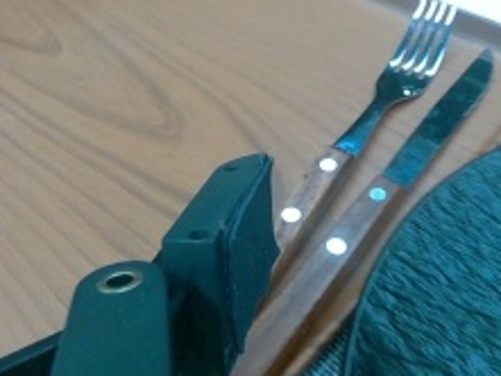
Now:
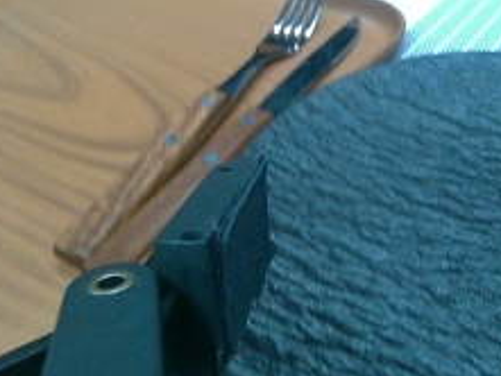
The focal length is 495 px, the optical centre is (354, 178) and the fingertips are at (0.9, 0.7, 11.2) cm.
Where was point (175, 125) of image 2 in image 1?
[294, 193]
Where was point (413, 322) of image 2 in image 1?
out of view
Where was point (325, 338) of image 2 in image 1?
out of view
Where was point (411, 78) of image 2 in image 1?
out of view
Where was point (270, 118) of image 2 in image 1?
[403, 195]
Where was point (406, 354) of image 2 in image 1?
out of view
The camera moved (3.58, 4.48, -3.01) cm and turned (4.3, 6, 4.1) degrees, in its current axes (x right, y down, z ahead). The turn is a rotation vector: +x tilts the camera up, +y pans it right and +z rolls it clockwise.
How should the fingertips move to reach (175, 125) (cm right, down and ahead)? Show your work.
In image 1: (294, 193)
Lens distortion: small
With the camera's turn undone = (294, 193) rotated by (-4.3, -6, -4.1) degrees = (243, 237)
Shift in y = 237 - 125 = 112 px
Pixels from centre = 237 - 178 = 59 px
Depth = (focal length · move down - pixels from centre · move ahead) / shift = (495 · 4.48 - 59 · (-3.01)) / 112 = (2217.6 - (-177.59)) / 112 = 2395.19 / 112 = 21.4 cm
Right of the camera = (x - centre x) · depth / focal length = (175 - 354) · 21.4 / 495 = -7.7 cm
Down from the camera = (y - centre y) · depth / focal length = (125 - 178) · 21.4 / 495 = -2.3 cm
From the fingertips = (right, down, depth) - fingertips = (-7.7, -2.3, 21.4) - (0.9, 0.7, 11.2) = (-8.6, -3.0, 10.2) cm
Between the fingers? no
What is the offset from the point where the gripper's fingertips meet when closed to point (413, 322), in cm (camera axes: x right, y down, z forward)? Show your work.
In image 1: out of view, so can't triangulate
Depth ≈ 14.7 cm
Right of the camera = (x - centre x) · depth / focal length = (413 - 354) · 14.7 / 495 = 1.8 cm
Down from the camera = (y - centre y) · depth / focal length = (322 - 178) · 14.7 / 495 = 4.3 cm
From the fingertips = (right, down, depth) - fingertips = (1.8, 4.3, 14.7) - (0.9, 0.7, 11.2) = (0.9, 3.6, 3.5) cm
Between the fingers? no
